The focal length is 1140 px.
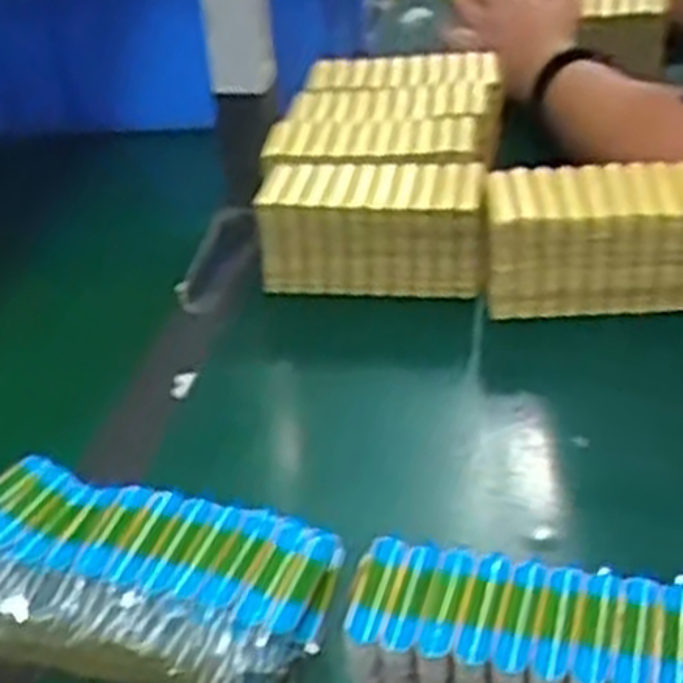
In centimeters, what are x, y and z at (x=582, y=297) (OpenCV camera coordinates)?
(16.6, -2.9, 81.0)

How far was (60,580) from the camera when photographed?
488 mm

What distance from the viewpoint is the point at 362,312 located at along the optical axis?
849 mm

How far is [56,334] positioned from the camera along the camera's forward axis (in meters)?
1.61

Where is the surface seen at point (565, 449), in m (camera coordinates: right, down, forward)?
(0.131, 0.064, 0.671)

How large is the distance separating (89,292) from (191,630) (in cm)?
112.2

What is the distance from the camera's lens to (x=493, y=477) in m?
0.65

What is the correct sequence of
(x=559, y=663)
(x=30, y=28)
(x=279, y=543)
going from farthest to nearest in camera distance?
(x=30, y=28) → (x=279, y=543) → (x=559, y=663)

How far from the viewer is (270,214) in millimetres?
820

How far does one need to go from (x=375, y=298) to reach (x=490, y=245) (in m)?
0.09

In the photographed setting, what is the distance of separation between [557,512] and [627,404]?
11.4 centimetres

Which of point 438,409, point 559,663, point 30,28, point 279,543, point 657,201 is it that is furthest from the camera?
point 30,28

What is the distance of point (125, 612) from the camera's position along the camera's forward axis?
1.555 ft

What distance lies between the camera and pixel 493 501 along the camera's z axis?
63.7 centimetres

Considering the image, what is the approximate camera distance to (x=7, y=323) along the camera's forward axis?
1603 mm

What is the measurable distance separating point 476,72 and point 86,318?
2.562 ft

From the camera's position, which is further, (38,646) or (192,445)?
(192,445)

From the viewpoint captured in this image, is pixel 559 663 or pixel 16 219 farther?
pixel 16 219

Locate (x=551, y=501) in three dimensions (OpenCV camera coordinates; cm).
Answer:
(11.6, 8.9, 62.8)

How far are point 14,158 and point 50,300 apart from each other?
0.973 ft

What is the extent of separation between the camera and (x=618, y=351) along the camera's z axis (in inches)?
30.84

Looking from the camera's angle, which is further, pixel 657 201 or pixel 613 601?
pixel 657 201

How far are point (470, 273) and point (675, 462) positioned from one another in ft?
0.77
